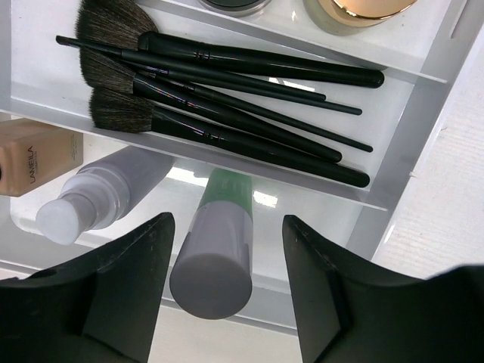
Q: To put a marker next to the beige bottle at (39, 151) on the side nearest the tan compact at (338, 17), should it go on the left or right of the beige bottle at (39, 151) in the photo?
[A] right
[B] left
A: A
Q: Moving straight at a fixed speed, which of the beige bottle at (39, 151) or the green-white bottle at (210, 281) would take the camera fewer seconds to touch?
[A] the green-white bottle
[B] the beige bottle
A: A
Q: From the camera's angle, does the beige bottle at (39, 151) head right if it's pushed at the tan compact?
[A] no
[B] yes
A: B
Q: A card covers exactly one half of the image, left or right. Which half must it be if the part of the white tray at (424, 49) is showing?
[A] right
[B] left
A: B
